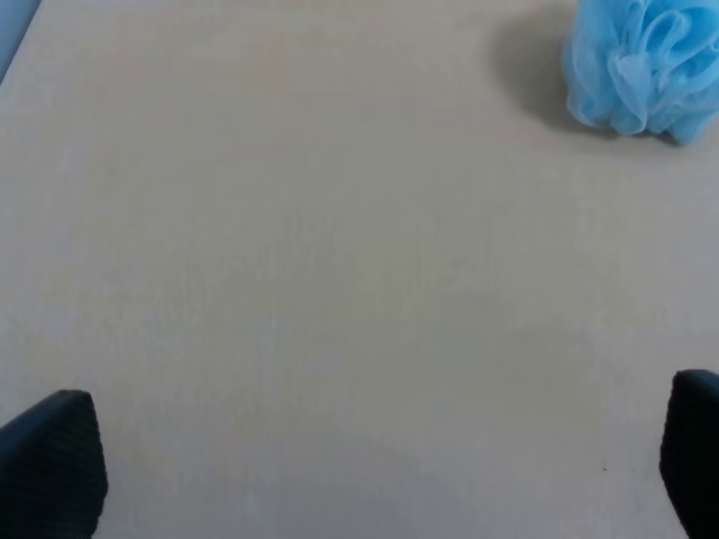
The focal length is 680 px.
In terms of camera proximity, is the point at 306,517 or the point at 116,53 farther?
the point at 116,53

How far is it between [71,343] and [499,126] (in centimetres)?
32.0

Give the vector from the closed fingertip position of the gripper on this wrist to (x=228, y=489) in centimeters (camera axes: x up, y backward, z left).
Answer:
(-8.3, -23.1, 7.2)

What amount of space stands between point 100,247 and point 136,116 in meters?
0.111

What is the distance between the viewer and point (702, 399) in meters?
0.107

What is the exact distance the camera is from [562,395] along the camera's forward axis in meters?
0.389

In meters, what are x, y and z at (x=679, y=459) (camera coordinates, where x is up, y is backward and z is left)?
(-0.031, -0.115, -0.053)

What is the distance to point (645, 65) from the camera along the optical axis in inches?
17.36

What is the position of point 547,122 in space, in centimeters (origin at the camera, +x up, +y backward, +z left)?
(10.8, -50.2, -13.5)

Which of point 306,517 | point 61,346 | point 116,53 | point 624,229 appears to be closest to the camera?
point 306,517

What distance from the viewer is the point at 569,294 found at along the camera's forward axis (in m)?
0.424

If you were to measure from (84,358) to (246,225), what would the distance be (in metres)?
0.125

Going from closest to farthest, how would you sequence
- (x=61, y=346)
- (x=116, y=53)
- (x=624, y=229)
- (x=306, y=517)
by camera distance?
(x=306, y=517) → (x=61, y=346) → (x=624, y=229) → (x=116, y=53)

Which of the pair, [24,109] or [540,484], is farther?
[24,109]

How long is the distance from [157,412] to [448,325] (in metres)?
0.172

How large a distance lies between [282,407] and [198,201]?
0.153 m

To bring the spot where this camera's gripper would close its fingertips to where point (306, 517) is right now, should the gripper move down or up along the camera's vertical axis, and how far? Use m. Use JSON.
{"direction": "down", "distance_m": 0.096}

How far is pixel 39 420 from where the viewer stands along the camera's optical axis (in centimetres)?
10.3

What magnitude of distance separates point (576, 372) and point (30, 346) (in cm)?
30.9

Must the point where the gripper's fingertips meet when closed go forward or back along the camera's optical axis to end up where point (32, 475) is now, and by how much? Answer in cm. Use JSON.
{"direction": "back", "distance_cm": 2.2}

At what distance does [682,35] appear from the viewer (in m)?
0.434

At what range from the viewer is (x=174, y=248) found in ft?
1.397

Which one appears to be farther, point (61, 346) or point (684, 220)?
point (684, 220)

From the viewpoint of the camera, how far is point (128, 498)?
346 millimetres

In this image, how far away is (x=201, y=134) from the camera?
477mm

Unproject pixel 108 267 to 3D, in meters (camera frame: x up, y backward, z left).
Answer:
(0.002, -0.416, 0.154)

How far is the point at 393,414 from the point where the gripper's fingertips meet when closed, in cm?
26.2
